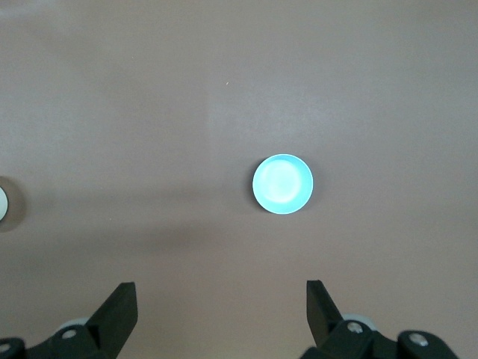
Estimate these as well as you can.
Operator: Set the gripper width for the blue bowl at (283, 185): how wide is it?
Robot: It's about 12.4 centimetres across.
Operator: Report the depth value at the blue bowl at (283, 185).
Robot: Roughly 60.8 centimetres.
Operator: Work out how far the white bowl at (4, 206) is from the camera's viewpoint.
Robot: I'd estimate 59.5 centimetres.
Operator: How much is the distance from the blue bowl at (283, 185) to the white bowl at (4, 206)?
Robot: Around 58.3 centimetres, point to point.
